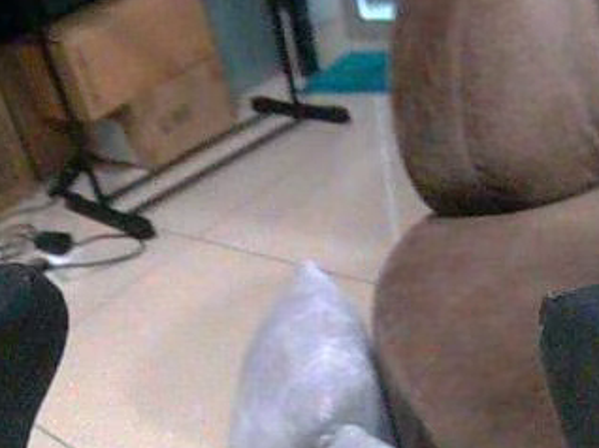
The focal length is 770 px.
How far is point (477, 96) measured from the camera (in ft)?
2.332

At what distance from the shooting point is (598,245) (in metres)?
0.639

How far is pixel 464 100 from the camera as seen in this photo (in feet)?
2.335

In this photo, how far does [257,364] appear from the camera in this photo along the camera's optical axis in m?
0.685

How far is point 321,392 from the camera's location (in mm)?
585

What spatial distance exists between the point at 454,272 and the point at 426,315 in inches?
2.23

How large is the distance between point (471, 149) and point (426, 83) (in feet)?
0.242

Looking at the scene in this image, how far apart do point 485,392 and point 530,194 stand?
10.46 inches

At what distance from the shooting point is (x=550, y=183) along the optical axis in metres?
0.751

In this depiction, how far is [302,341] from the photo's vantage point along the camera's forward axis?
64.7cm

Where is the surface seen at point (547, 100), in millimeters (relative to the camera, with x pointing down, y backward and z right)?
(-112, -728, 226)

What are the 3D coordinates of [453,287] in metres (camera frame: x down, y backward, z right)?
(0.054, -0.654, 0.127)

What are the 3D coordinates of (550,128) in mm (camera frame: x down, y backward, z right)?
(-87, -736, 231)

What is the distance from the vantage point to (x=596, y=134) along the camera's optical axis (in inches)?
29.80

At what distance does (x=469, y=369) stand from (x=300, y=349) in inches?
5.58

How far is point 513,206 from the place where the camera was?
0.751 metres
